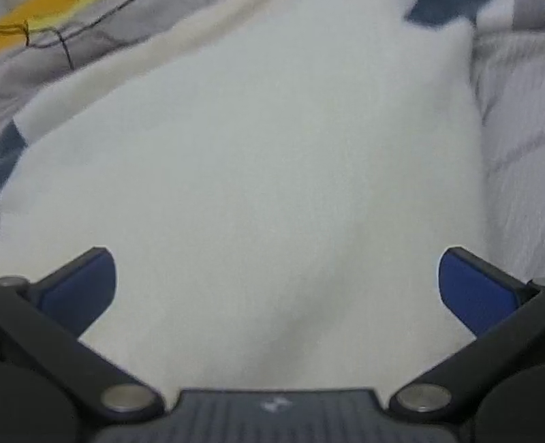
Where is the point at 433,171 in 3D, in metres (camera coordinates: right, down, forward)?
(0.106, -0.031, 0.320)

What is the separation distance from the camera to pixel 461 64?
1.239ft

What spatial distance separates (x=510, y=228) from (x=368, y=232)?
0.09m

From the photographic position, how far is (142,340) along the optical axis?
32.1 centimetres

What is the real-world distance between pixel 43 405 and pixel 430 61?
1.342ft

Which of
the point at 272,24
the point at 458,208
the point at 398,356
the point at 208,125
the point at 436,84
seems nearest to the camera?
the point at 398,356

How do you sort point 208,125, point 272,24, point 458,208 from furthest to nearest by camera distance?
point 272,24 → point 208,125 → point 458,208

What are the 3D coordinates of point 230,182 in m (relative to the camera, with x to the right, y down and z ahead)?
(-0.034, -0.031, 0.404)

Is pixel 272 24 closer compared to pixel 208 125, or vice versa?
pixel 208 125

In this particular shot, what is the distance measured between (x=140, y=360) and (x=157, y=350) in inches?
0.51

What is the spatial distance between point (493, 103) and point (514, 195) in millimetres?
93

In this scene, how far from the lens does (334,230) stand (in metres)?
0.33

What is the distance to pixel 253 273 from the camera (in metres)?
0.33

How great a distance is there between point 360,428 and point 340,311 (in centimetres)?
22.9

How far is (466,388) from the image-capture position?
63 mm

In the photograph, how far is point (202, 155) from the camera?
43.7 centimetres

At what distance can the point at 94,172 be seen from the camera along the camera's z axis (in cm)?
46.5

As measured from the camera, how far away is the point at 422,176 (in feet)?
1.05

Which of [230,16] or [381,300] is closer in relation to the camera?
[381,300]

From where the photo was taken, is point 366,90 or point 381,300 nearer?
point 381,300

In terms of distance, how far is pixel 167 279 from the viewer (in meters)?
0.36

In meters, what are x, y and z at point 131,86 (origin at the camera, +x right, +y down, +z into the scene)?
(-0.157, -0.145, 0.526)

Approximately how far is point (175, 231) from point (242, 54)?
236mm
